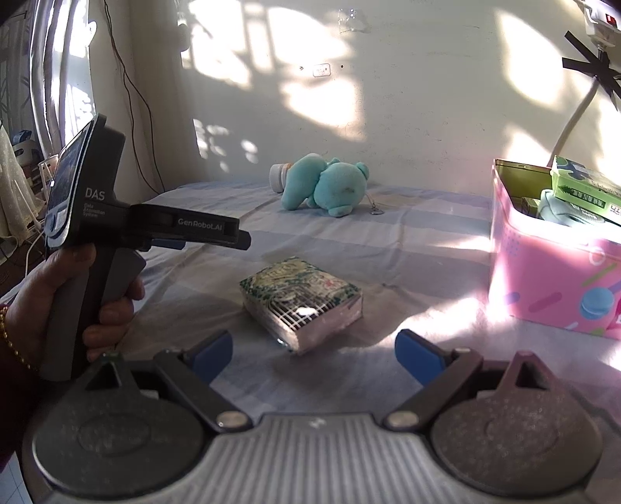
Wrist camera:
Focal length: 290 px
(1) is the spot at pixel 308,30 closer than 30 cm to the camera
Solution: Nope.
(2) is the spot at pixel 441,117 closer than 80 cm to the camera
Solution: Yep.
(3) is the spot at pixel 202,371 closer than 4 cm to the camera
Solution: Nope.
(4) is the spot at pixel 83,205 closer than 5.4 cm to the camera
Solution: Nope.
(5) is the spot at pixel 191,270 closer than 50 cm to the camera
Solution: Yep.
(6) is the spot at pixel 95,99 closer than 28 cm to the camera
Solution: Nope.
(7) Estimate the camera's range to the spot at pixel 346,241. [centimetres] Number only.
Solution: 29.9
